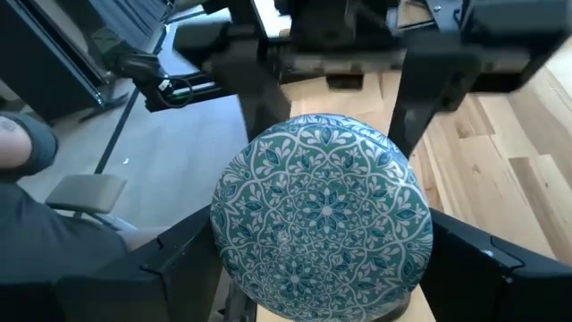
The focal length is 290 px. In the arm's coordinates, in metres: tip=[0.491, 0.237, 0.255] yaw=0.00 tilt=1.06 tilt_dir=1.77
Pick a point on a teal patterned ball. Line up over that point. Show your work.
Teal patterned ball: pixel (323, 215)
Going straight down, the gripper lands at: (319, 209)
Gap right in the image ≈ 0.007 m
Gap up in the image ≈ -0.018 m
Image right, in the arm's axes = (cos(yaw), sin(yaw)) = (cos(0.00), sin(0.00)) = (1.000, 0.000)
Image up, in the arm's axes = (-sin(yaw), cos(yaw)) = (0.000, 1.000)
Move = gap right × image right + gap up × image up = 0.007 × (1.000, 0.000) + (-0.018) × (0.000, 1.000) = (0.007, -0.018) m
Goal = tip + move = (0.491, 0.237) + (0.007, -0.018) = (0.498, 0.219) m
Length of the move = √(0.007² + (-0.018)²) = 0.019 m
Already lined up (within 0.02 m)? 0.019 < 0.02, so yes
